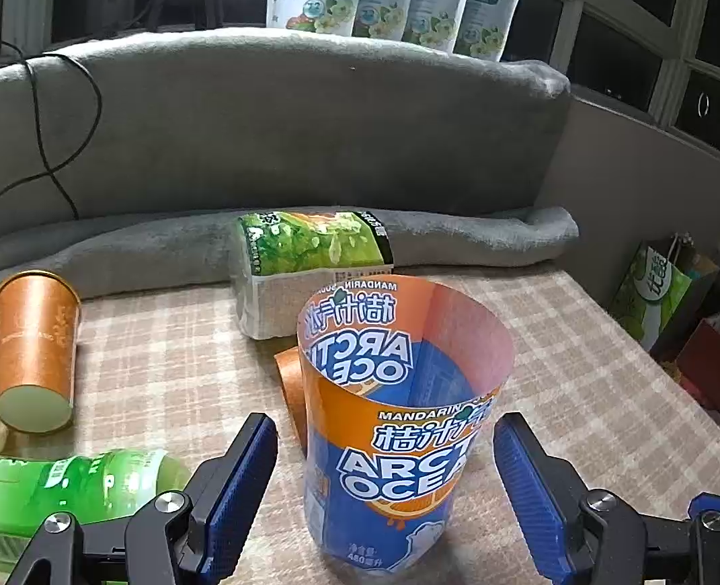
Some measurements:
Can you see whether the spot at (109, 333) or the Arctic Ocean cup at pixel (398, 424) is farther from the camera? Answer: The spot at (109, 333)
Could you estimate how far the plaid bed at pixel (569, 377) is from the camera? Answer: 29.2 cm
Which is further into the scene, the spot at (543, 132) or the spot at (103, 436)? Answer: The spot at (543, 132)
How far does the camera sit from the spot at (135, 572)? Answer: 5.0 cm
Depth-wise, the spot at (445, 237) or the spot at (405, 557): which comes first? Answer: The spot at (405, 557)
What's the depth of the spot at (671, 40) in this frame? Answer: 112.8 cm
What is the Euclidean distance between the Arctic Ocean cup at pixel (398, 424) and the plaid bed at pixel (569, 377)? Answer: 24.8 cm
